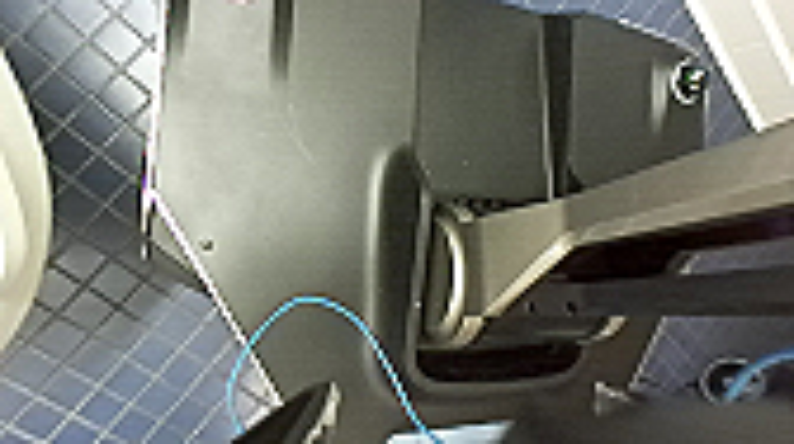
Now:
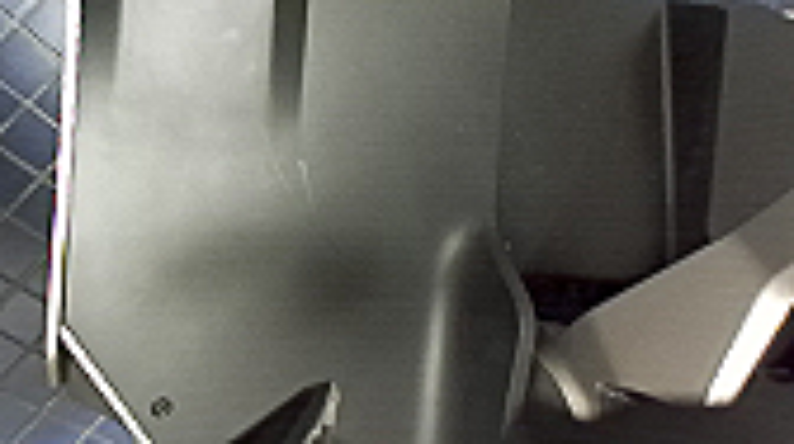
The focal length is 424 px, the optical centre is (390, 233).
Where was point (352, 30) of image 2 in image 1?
[319, 28]
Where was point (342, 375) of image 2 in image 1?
[316, 236]
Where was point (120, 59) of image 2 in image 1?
[187, 43]
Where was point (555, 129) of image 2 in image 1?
[461, 96]
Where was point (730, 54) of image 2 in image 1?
[578, 45]
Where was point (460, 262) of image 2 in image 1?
[390, 168]
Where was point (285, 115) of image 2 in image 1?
[279, 76]
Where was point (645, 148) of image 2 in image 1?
[528, 111]
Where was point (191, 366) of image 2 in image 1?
[225, 220]
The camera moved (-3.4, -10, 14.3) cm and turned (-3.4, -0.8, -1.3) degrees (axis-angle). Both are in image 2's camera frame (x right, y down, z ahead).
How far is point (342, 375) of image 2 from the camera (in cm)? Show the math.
Same point in image 1: (316, 236)
Lens distortion: small
With the camera's turn undone = (316, 236) rotated by (3.4, 0.8, 1.3) degrees = (322, 209)
Disparity in y = 209 − 375 = -166 px
Pixels from centre = 209 − 233 = -24 px
Depth = (focal length × move down − pixels from centre × move ahead) ÷ disparity = (424 × (-10) − (-24) × 14.3) ÷ (-166) = (-4240 − (-343.2)) ÷ (-166) = -3896.8 ÷ (-166) = 23.5 cm
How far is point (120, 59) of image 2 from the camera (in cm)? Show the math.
Same point in image 1: (187, 43)
Lens distortion: small
With the camera's turn undone = (187, 43) rotated by (3.4, 0.8, 1.3) degrees = (193, 9)
Disparity in x = 193 − 120 = 73 px
Pixels from centre = 193 − 390 = -197 px
Depth = (focal length × move right − pixels from centre × move ahead) ÷ disparity = (424 × (-3.4) − (-197) × 14.3) ÷ 73 = (-1441.6 − (-2817.1)) ÷ 73 = 1375.5 ÷ 73 = 18.8 cm
